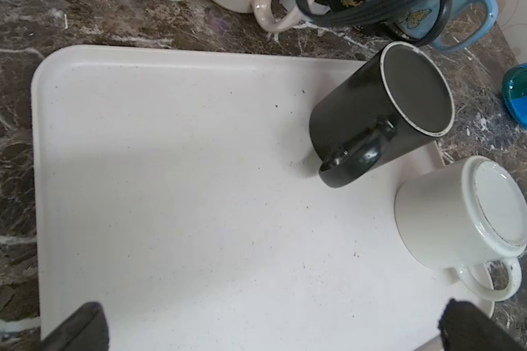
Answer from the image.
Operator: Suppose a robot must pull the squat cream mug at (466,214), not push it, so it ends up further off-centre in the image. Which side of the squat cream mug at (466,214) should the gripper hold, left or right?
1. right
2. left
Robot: 1. right
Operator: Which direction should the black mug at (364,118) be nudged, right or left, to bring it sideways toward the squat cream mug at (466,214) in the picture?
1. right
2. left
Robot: 1. right
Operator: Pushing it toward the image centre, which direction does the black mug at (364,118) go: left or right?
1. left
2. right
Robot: 1. left
